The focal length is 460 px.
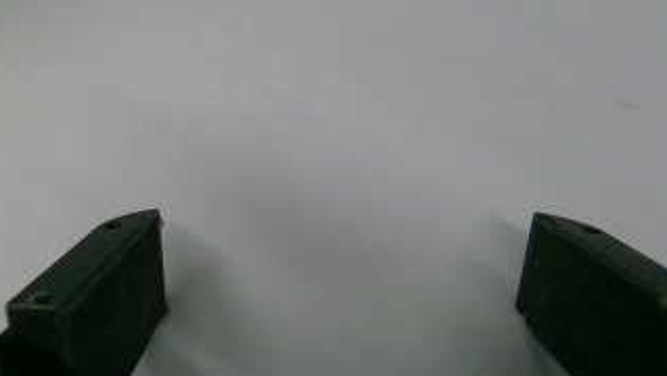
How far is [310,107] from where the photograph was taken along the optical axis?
0.130 m

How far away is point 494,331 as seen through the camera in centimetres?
10.2

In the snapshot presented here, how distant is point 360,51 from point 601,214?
0.080 meters

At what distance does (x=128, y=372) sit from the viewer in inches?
2.79

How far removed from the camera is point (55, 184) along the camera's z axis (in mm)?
111

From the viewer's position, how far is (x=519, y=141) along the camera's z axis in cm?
12.9

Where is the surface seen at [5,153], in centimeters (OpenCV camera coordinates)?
(-8.8, -0.9, 11.4)

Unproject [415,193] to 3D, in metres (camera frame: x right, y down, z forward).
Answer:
(0.020, 0.001, 0.118)

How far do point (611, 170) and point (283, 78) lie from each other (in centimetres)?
9.3

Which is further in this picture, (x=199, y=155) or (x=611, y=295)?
(x=199, y=155)

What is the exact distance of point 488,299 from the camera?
0.105m

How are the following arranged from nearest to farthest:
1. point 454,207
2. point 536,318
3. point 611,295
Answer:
1. point 611,295
2. point 536,318
3. point 454,207

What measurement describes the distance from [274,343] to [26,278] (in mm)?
60

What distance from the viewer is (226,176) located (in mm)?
116

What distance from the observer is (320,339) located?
3.84 inches

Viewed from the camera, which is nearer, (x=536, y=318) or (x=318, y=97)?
(x=536, y=318)

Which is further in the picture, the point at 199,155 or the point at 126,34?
the point at 126,34

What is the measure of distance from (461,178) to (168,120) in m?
0.081

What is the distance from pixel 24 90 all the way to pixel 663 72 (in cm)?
19.1

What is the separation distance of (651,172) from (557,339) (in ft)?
0.237

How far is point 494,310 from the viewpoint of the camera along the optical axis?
0.104 metres

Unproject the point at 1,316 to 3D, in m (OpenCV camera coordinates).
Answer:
(-0.074, 0.029, 0.094)

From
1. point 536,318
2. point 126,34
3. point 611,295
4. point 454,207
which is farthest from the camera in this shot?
point 126,34
